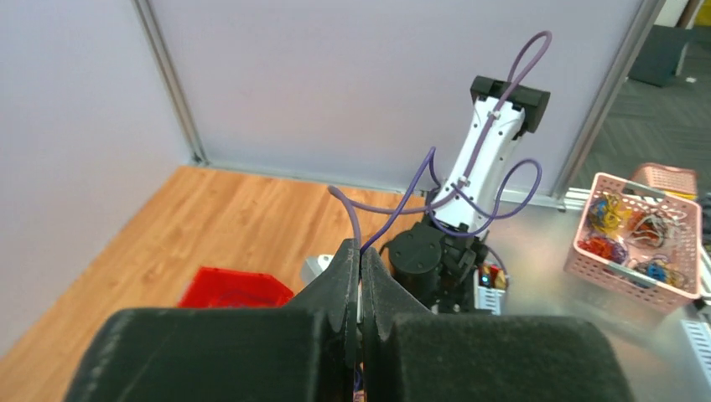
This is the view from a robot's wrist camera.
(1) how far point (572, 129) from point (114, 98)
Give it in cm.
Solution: That's roughly 102.5 centimeters.
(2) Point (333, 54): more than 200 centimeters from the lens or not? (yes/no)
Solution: no
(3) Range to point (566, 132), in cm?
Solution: Close to 82.2 centimeters.
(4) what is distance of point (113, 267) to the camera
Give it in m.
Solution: The camera is 0.777 meters from point (113, 267).
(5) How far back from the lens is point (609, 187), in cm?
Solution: Around 85.2 centimeters.
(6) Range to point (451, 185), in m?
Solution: Estimated at 0.476 meters.
